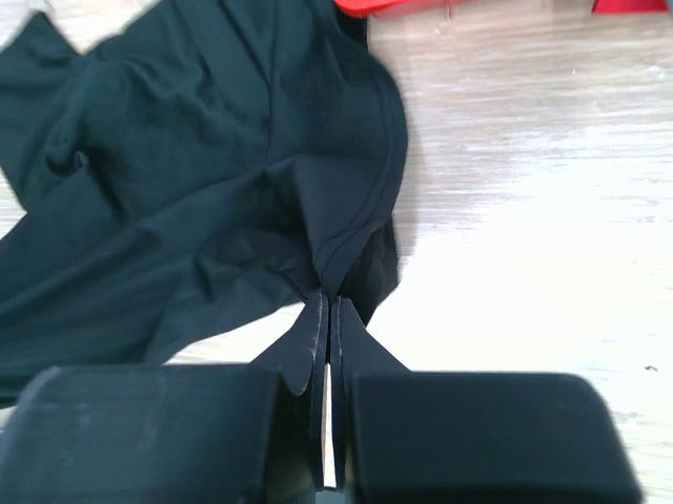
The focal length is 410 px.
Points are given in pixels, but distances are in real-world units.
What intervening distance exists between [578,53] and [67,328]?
1.636ft

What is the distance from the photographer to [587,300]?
0.324m

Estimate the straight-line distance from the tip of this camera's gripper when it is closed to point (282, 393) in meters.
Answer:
0.106

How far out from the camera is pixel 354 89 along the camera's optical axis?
12.25 inches

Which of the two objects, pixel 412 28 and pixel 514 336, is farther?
pixel 514 336

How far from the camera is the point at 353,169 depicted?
0.308 metres

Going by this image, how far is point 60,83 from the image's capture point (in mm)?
403

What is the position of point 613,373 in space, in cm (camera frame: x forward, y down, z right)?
(32.9, 9.8, 22.3)

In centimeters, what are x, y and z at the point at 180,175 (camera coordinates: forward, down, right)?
(36.3, -6.7, -13.9)

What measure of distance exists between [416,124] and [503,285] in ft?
0.489

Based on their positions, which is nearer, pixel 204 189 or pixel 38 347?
pixel 204 189

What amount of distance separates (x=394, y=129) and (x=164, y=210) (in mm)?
210

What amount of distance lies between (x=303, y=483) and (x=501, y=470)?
0.170 feet

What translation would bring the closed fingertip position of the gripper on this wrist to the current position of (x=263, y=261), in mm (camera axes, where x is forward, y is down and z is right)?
(185, -10, -58)

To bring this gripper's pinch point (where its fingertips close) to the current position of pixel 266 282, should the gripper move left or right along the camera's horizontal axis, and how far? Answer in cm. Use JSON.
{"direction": "left", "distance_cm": 5.6}

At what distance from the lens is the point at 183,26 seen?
0.348m

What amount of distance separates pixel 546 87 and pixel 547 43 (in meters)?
0.031

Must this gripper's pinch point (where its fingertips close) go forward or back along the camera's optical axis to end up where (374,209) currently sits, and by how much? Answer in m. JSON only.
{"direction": "forward", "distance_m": 0.158}

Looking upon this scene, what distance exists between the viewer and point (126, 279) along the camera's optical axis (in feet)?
1.240

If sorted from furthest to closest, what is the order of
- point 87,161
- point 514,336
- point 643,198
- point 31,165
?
point 31,165 > point 87,161 > point 514,336 > point 643,198

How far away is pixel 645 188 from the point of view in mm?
299

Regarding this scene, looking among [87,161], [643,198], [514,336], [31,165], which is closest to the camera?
[643,198]

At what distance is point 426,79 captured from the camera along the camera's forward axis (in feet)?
1.060

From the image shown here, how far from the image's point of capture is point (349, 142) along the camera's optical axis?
0.313m

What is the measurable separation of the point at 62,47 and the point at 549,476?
51.2cm

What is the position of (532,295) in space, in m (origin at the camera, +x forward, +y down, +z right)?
(0.334, 0.036, 0.158)
